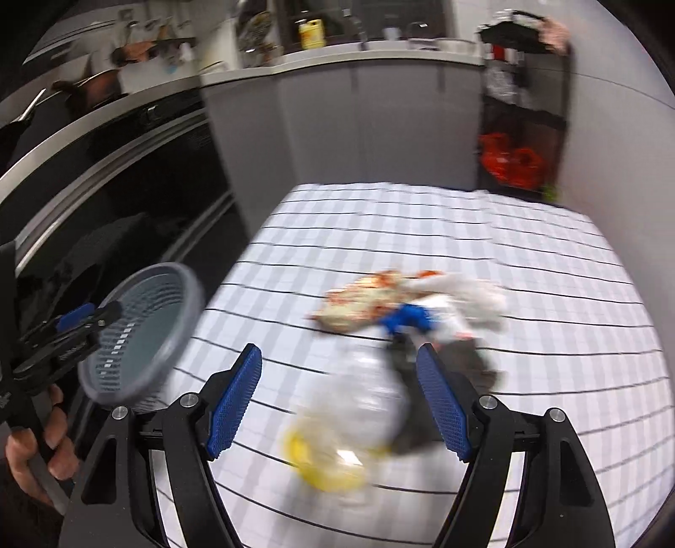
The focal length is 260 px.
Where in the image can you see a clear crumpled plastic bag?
(363, 401)

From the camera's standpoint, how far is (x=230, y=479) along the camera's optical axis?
16.9 cm

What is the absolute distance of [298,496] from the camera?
160 mm

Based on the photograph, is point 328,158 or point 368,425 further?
point 328,158

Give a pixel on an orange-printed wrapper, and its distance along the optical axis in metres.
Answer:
(359, 304), 0.260 metres

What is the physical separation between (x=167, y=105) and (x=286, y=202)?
1.460 feet

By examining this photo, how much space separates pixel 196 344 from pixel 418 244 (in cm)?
32.9

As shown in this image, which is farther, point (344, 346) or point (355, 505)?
point (344, 346)

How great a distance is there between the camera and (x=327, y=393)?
17.7cm

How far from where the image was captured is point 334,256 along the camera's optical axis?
1.185 ft

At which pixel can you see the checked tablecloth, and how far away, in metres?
(549,337), 0.220 metres

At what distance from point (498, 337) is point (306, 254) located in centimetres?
27.7

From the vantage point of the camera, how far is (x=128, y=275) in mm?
439

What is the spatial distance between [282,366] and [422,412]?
0.144 m

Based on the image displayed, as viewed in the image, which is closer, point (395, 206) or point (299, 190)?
point (395, 206)

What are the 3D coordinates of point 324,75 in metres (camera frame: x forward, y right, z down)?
(0.818, -0.061, -0.891)

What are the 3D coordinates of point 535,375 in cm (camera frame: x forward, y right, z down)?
(19.6, 20.1, 9.1)

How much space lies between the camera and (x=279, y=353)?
0.263 metres

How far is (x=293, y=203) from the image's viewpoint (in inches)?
19.43

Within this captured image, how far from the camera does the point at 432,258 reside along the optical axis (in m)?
0.334
